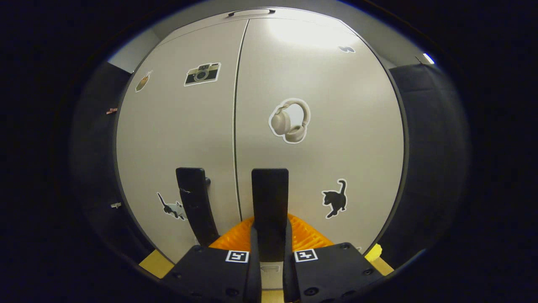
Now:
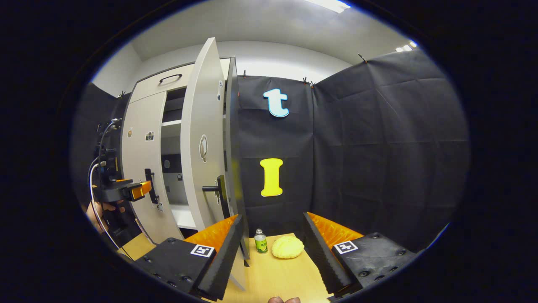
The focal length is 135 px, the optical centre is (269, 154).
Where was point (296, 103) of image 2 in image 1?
hidden
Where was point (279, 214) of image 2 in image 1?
hidden
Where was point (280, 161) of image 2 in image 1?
hidden
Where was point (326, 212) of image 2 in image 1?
hidden
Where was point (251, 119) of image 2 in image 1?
hidden
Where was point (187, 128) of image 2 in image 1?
moved
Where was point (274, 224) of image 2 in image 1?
hidden
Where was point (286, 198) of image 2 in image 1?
hidden
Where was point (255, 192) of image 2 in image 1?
hidden
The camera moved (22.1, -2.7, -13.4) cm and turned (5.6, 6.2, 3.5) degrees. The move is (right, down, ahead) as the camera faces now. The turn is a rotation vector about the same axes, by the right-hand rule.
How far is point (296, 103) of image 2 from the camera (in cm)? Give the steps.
In image 1: hidden, so can't triangulate
Estimated depth ≈ 104.1 cm
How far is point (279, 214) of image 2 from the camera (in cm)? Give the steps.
In image 1: hidden, so can't triangulate
Estimated depth ≈ 95.9 cm
